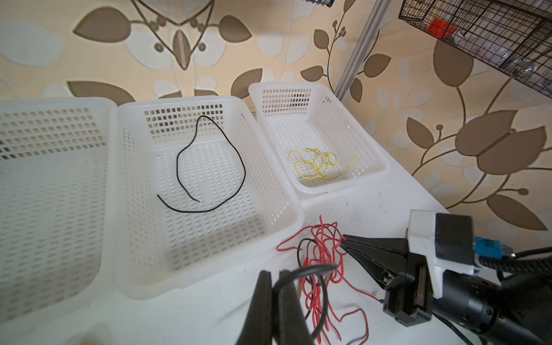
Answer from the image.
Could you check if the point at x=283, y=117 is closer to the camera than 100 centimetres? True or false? true
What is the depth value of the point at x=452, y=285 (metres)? 0.208
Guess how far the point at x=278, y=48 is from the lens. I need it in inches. 21.2
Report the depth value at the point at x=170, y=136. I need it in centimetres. 44.8
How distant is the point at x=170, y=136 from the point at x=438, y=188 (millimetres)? 800
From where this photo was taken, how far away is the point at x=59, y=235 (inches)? 12.3
